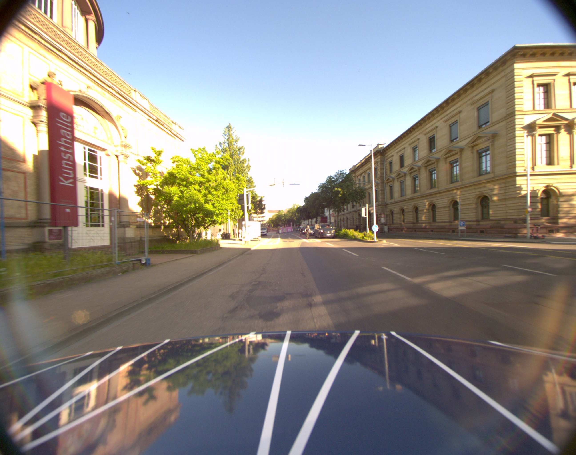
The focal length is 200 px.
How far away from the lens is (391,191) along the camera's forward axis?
38655 mm

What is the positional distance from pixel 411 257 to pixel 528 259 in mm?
4375

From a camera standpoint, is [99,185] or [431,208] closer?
[99,185]

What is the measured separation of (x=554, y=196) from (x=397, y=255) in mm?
19736

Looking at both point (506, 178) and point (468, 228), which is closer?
point (506, 178)

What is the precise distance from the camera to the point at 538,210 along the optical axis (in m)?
17.7

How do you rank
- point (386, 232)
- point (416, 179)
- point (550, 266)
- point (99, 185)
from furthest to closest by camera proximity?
point (386, 232)
point (416, 179)
point (99, 185)
point (550, 266)

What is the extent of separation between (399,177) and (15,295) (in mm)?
41154

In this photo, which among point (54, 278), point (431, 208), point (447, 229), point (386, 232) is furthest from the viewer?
point (386, 232)

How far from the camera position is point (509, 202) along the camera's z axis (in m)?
18.4

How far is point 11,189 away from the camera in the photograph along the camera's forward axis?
292 inches

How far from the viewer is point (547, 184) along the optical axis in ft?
58.0

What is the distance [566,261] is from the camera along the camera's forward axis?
786cm

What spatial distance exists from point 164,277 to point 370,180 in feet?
157

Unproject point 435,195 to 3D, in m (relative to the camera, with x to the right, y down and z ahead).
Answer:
(19.69, -4.67, 27.31)

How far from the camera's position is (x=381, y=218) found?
36.3 metres

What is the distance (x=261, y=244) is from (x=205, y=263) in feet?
41.5

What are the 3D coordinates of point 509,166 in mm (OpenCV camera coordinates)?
(20128, -5821, 18512)

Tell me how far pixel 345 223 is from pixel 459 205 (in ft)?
139

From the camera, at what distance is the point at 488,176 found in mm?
20205

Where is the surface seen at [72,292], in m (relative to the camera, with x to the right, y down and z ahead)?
(-5.72, 1.66, 5.35)

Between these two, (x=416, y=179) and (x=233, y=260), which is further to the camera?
(x=416, y=179)

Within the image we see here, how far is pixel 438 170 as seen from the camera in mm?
26669
